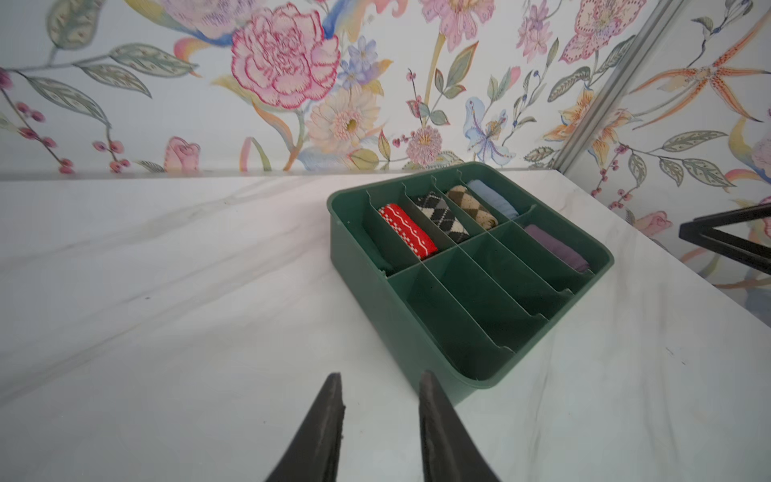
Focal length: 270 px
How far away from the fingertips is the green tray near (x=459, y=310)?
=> I'd put it at 7 in.
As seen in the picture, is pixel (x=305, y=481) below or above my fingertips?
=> In the picture, pixel (x=305, y=481) is below the fingertips.
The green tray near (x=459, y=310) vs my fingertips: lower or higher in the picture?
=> The green tray near (x=459, y=310) is higher in the picture.
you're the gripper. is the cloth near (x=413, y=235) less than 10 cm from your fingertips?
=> no
